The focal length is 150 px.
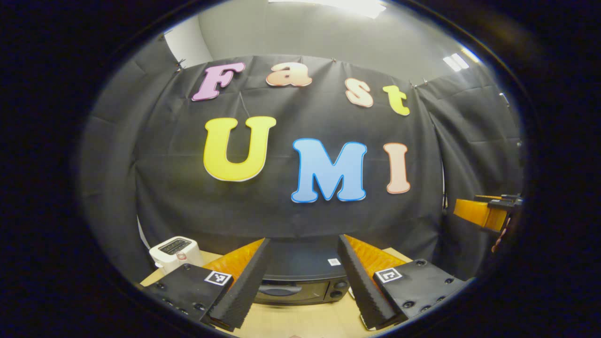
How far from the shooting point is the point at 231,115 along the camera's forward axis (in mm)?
641

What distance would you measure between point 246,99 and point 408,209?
3.688ft

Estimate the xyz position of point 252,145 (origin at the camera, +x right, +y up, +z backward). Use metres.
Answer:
(-0.214, 0.129, -0.629)

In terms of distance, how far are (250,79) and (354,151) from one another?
74.2cm

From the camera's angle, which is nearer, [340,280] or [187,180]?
[340,280]

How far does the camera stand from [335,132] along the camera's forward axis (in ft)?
2.282

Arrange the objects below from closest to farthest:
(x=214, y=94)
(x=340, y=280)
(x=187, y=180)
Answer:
(x=340, y=280) → (x=187, y=180) → (x=214, y=94)

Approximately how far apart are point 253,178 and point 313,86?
0.635 meters

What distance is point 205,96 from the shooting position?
632 millimetres

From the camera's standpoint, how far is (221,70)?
0.657m

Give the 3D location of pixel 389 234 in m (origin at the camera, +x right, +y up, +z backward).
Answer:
(0.487, -0.397, -0.661)

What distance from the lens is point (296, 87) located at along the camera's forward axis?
69.6 cm

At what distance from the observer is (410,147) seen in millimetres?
737

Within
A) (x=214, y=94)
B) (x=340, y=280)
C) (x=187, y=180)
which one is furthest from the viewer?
(x=214, y=94)

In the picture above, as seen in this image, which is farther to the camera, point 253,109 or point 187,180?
point 253,109

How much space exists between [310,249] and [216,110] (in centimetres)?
83.7

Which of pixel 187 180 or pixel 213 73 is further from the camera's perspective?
pixel 213 73

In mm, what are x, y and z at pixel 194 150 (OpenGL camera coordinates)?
(-510, 111, -580)

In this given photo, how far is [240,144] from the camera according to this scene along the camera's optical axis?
2.085ft

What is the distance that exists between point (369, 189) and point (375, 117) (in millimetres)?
467

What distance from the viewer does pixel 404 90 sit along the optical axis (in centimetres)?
78.8

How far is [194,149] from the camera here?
58.1 centimetres

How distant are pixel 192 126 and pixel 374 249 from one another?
34.03 inches
